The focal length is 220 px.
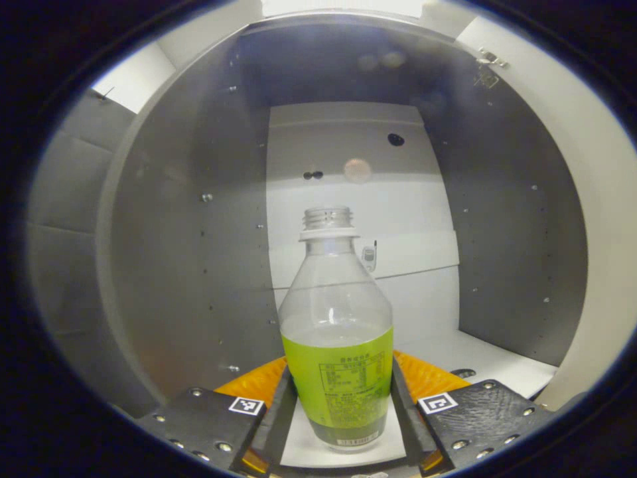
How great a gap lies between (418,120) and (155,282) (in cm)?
56.3

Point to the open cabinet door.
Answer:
(600, 232)

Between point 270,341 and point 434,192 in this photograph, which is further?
point 434,192

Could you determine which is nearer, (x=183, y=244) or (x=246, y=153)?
(x=183, y=244)

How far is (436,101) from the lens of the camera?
1.001 ft

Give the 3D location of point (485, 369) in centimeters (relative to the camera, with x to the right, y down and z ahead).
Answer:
(22.9, 21.0, 17.0)

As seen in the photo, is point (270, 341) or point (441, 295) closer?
point (270, 341)

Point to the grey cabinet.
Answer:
(189, 265)

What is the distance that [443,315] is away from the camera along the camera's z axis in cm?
34.0

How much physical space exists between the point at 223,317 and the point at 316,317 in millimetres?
106

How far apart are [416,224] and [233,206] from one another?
1.014 ft

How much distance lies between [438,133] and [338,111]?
0.23m

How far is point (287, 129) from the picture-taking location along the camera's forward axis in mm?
384

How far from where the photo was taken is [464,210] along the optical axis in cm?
31.6

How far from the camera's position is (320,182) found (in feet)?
1.21

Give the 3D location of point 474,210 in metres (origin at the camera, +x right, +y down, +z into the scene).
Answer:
(0.264, -0.058, 0.287)

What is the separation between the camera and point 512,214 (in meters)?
0.20

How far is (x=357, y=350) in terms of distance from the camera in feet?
0.26

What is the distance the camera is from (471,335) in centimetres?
29.1

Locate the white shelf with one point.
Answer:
(494, 362)
